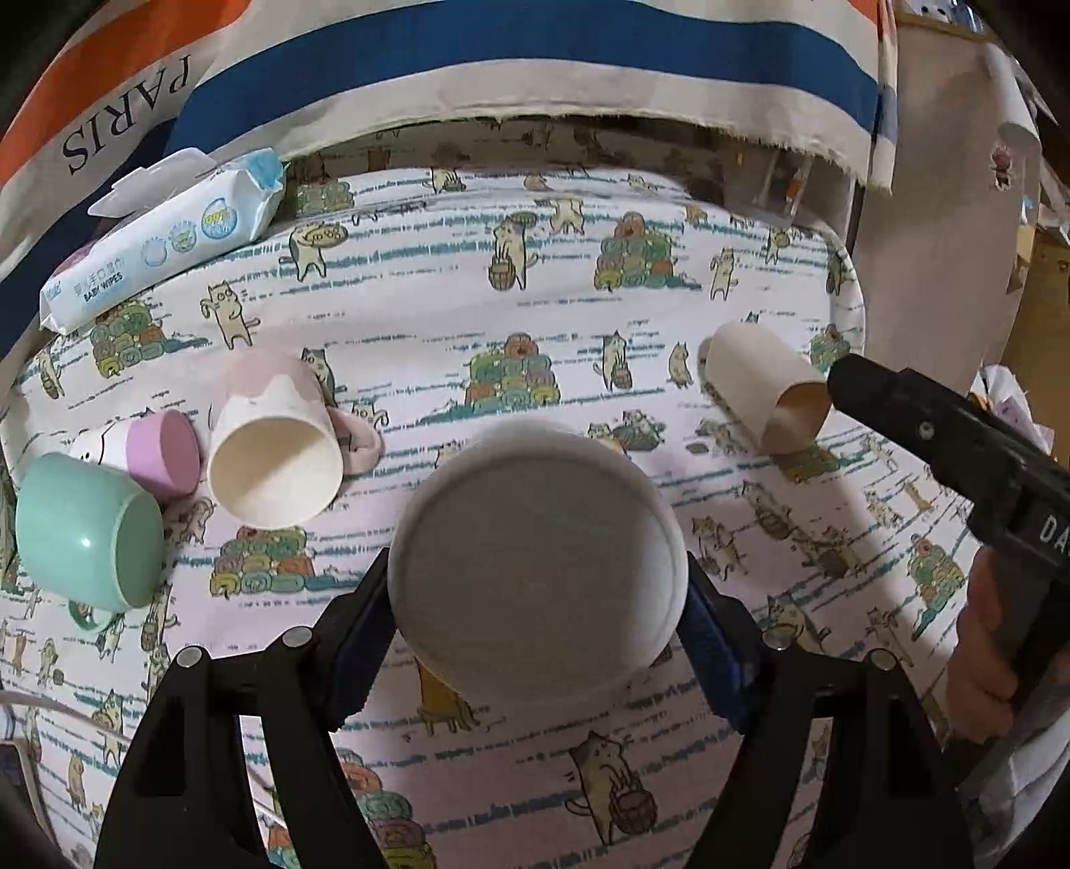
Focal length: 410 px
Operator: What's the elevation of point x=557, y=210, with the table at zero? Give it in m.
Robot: Its height is 0.145 metres.
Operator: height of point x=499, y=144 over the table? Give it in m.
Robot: It's 0.197 metres up.
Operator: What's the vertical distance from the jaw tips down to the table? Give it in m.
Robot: I'd estimate 0.072 metres.
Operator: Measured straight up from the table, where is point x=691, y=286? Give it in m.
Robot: It's 0.085 metres up.
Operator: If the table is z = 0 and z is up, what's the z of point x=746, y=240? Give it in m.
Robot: It's 0.133 metres up.
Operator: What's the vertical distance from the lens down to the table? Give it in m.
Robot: It's 0.184 metres up.
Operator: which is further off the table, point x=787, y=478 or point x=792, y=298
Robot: Point x=792, y=298 is higher.
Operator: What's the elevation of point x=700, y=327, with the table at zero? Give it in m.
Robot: Its height is 0.044 metres.
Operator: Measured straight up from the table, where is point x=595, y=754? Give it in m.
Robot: It's 0.000 metres up.
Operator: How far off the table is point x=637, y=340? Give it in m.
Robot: It's 0.035 metres up.
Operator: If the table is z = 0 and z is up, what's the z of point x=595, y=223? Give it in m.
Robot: Its height is 0.136 metres.
